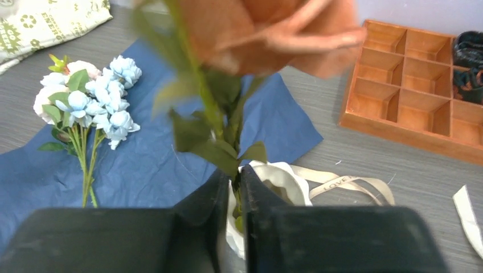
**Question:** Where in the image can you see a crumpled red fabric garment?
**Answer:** not found

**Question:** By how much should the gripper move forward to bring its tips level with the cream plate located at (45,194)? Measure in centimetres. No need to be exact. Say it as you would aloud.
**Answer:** not found

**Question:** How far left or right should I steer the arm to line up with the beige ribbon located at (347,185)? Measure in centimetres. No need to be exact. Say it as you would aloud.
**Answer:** right nineteen centimetres

